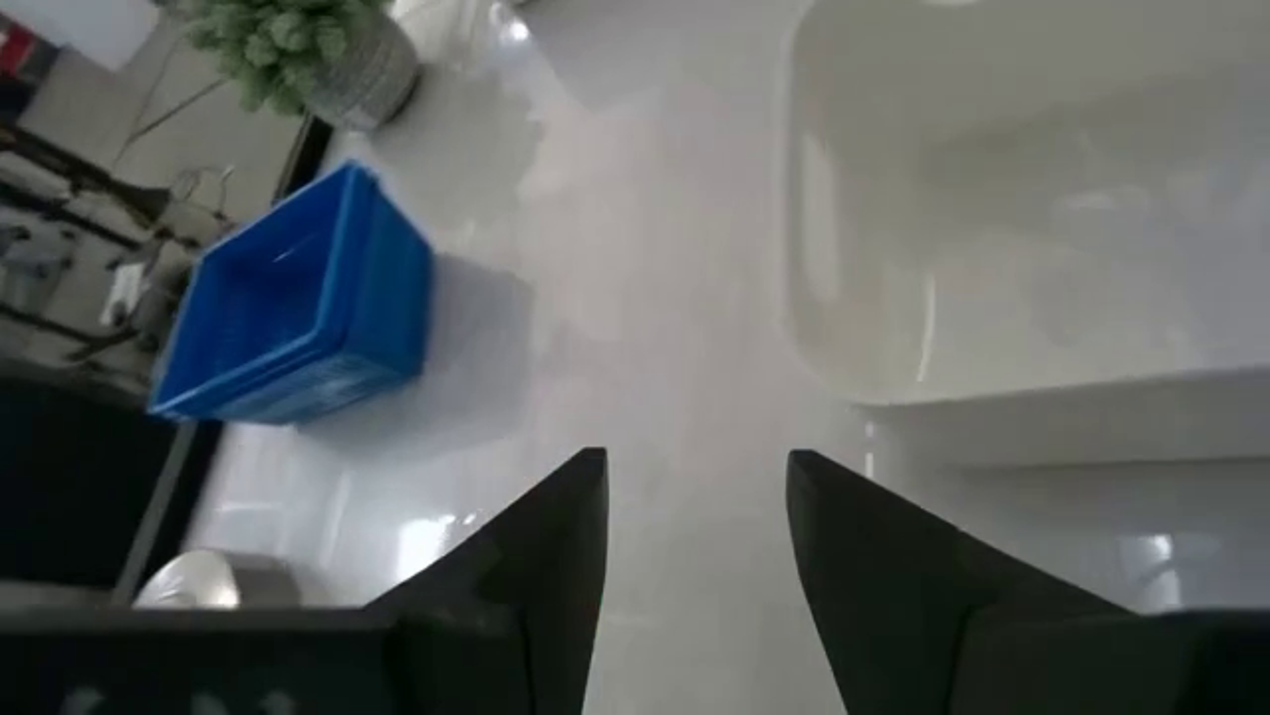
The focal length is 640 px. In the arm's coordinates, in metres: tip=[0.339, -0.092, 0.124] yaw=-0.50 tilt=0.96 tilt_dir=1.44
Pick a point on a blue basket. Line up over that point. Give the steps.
Blue basket: at (249, 376)
Where the gripper would land: (850, 589)
Error right in the picture: about -0.266 m
Error up in the picture: about 0.117 m
Picture right, in the arm's axes = (cos(yaw), sin(yaw)) = (cos(-0.50), sin(-0.50)) = (0.878, -0.479)
Picture up, in the arm's axes = (-sin(yaw), cos(yaw)) = (0.479, 0.878)
Move = error right * picture right + error up * picture up = -0.266 * (0.878, -0.479) + 0.117 * (0.479, 0.878) = (-0.178, 0.230) m
Goal = tip + move = (0.339, -0.092) + (-0.178, 0.230) = (0.161, 0.138) m
Length of the move = sqrt((-0.178)^2 + 0.230^2) = 0.291 m
Already lined up (within 0.02 m)? 0.291 >= 0.02, so no
